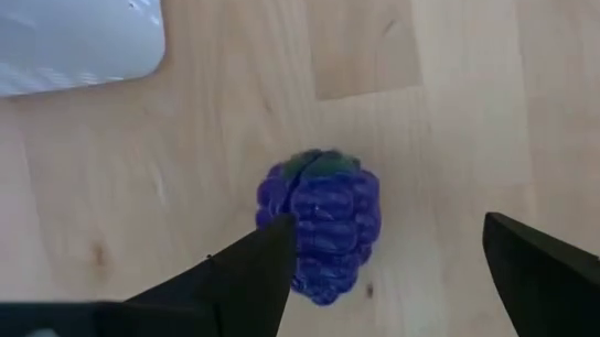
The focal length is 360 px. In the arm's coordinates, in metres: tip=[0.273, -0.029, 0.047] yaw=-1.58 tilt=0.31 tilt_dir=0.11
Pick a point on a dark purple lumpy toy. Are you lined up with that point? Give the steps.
Dark purple lumpy toy: pixel (317, 186)
Going straight down, the gripper lands at: (384, 213)
Gap right in the picture ≈ -0.023 m
Gap up in the picture ≈ 0.011 m
Picture right, in the arm's axes = (cos(yaw), sin(yaw)) = (cos(-1.58), sin(-1.58)) = (-0.009, -1.000)
Picture up, in the arm's axes = (-sin(yaw), cos(yaw)) = (1.000, -0.009)
Move = gap right × picture right + gap up × picture up = -0.023 × (-0.009, -1.000) + 0.011 × (1.000, -0.009) = (0.011, 0.023) m
Goal = tip + move = (0.273, -0.029) + (0.011, 0.023) = (0.284, -0.006) m
Length of the move = √(0.011² + 0.023²) = 0.025 m
Lined up (within 0.02 m)? 0.025 ≥ 0.02, so no
